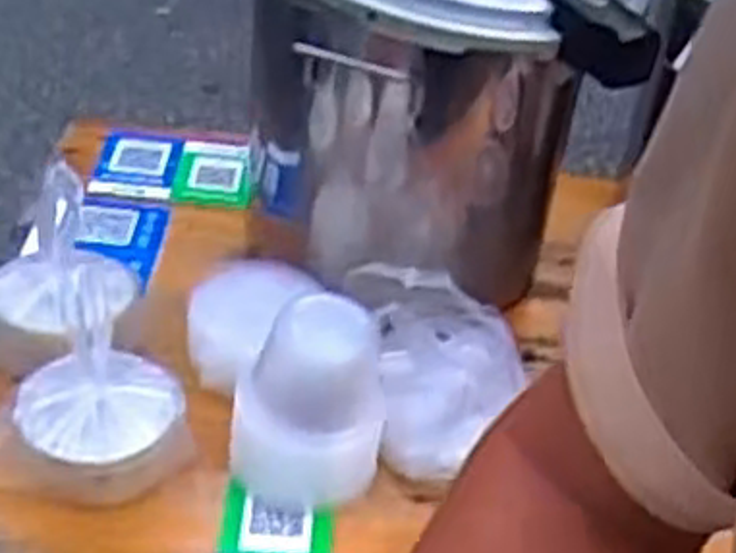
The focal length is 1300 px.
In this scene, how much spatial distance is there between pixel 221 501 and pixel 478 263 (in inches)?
14.80

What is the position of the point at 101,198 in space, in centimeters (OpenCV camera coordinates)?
(-26.9, -8.0, 131.9)

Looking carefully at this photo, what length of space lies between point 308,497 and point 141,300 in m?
0.232

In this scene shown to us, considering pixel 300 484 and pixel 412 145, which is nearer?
pixel 300 484

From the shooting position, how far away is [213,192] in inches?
52.86

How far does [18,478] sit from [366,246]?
0.374 meters

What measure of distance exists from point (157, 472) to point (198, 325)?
0.127 m

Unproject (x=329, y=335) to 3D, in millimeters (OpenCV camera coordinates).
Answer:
(-27, 42, 933)

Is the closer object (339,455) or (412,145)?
(339,455)

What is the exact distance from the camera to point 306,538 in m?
0.965

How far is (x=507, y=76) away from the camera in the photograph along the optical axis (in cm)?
116.2

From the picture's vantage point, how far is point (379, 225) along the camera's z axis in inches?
46.15

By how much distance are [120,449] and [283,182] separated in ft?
1.589

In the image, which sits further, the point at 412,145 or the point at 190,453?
the point at 412,145

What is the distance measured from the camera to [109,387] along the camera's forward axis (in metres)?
0.935

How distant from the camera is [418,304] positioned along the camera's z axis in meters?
1.105

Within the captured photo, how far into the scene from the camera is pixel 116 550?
3.079ft

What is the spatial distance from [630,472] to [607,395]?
2.5 centimetres

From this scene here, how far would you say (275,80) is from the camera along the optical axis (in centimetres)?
129.6

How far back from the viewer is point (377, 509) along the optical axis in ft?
3.207

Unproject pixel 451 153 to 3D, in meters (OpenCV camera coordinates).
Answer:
(0.076, -0.113, 1.183)
